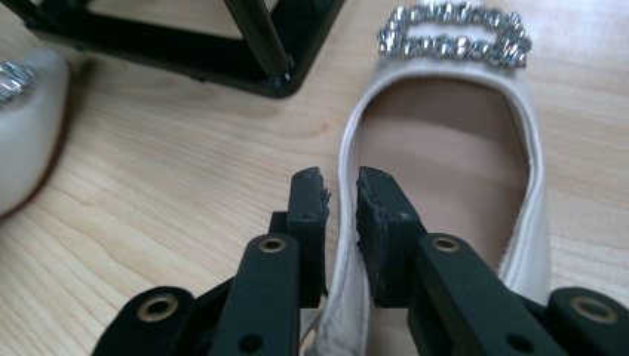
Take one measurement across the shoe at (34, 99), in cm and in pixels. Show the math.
Actual span ≈ 9.6 cm
Edges: (34, 51), (34, 190)
Span in pixels = 190 − 51 = 139 px
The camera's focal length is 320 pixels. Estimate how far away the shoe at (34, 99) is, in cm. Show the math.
Depth = focal length × actual span ÷ span in pixels = 320 × 9.6 ÷ 139 = 22.1 cm
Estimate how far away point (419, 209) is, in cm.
14.1
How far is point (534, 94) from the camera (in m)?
0.154
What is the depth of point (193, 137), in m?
0.196
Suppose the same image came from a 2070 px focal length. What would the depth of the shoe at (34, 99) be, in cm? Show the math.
Depth = focal length × actual span ÷ span in pixels = 2070 × 9.6 ÷ 139 = 143.0 cm
